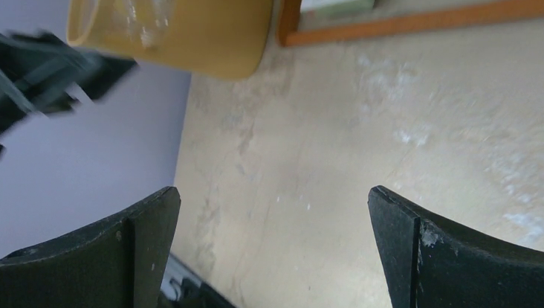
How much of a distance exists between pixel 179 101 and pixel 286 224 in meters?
0.518

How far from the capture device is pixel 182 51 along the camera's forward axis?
1.809ft

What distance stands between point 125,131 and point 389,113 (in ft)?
2.129

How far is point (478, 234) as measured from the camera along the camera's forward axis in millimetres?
87

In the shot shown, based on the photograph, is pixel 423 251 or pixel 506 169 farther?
pixel 506 169

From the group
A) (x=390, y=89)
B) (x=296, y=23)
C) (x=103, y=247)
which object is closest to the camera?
(x=103, y=247)

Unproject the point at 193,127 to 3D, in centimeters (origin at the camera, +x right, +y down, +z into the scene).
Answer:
(-20.0, -6.7, 82.3)

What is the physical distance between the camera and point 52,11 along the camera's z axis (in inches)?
26.59

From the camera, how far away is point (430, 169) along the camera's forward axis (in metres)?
0.377

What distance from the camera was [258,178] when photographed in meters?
0.609

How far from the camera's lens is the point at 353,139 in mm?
462

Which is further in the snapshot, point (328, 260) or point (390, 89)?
point (328, 260)

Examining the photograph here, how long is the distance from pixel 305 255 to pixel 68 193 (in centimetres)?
58.0

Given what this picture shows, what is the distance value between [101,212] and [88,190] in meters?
0.066

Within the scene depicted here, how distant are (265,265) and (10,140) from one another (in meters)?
0.582

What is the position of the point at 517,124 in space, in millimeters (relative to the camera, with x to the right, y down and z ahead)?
(249, -30, 318)

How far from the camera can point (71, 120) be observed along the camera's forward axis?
0.727 m

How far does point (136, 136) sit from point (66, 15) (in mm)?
303

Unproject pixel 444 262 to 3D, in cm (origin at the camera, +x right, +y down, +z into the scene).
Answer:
(4.6, 2.9, 8.3)

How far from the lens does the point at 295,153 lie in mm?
545

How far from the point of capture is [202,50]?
562 mm

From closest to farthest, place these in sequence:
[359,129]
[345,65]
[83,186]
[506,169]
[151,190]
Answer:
1. [506,169]
2. [359,129]
3. [345,65]
4. [83,186]
5. [151,190]

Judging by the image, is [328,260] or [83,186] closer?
[328,260]
